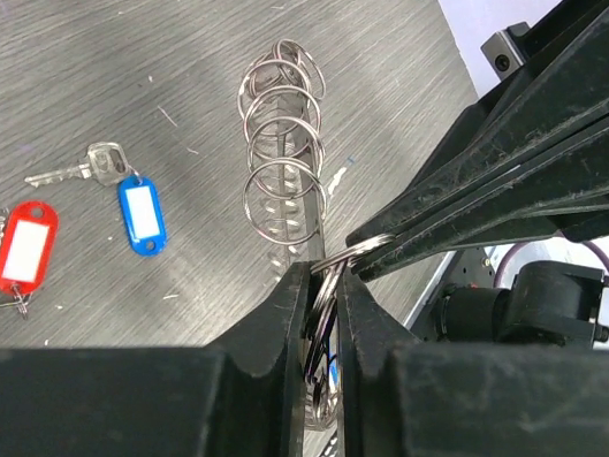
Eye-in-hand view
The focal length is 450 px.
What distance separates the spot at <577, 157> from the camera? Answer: 9.8 centimeters
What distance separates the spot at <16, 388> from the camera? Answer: 3.4 centimeters
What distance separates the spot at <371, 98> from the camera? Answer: 42.2 centimeters
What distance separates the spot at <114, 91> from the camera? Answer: 27.2 centimeters
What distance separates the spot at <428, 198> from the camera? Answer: 10.9 centimeters
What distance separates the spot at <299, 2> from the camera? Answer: 37.3 centimeters
